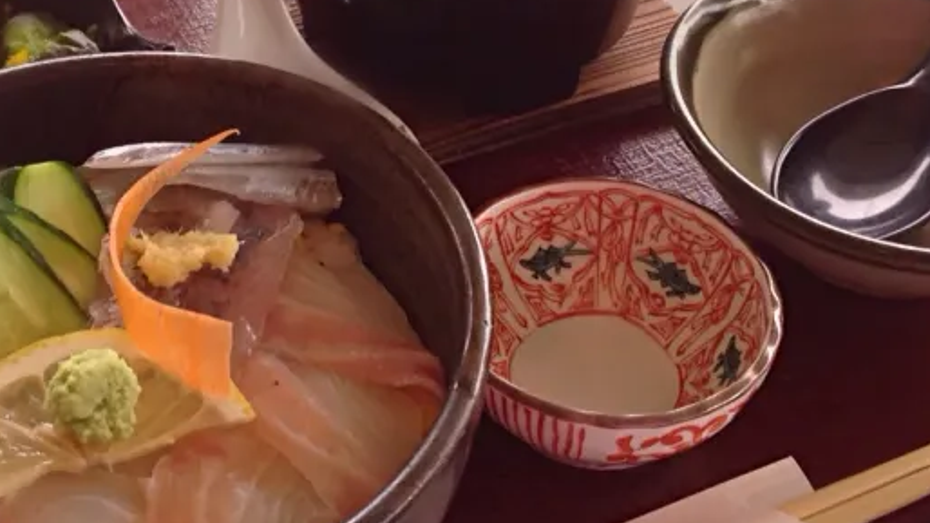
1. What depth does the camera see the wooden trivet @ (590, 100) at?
I'd say 42.9 cm.
